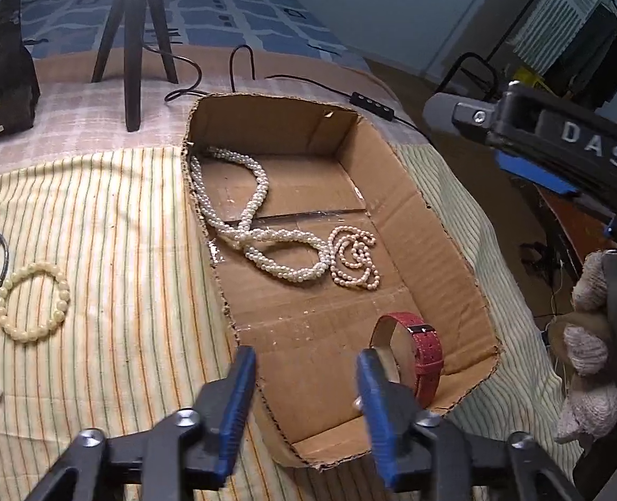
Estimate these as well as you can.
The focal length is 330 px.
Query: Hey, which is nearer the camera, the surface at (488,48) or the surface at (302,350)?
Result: the surface at (302,350)
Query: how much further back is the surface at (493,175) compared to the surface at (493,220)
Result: 26.5 cm
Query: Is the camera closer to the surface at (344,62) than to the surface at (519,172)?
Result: no
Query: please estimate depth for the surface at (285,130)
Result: 29.2 cm
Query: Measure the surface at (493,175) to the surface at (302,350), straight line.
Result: 153.7 cm
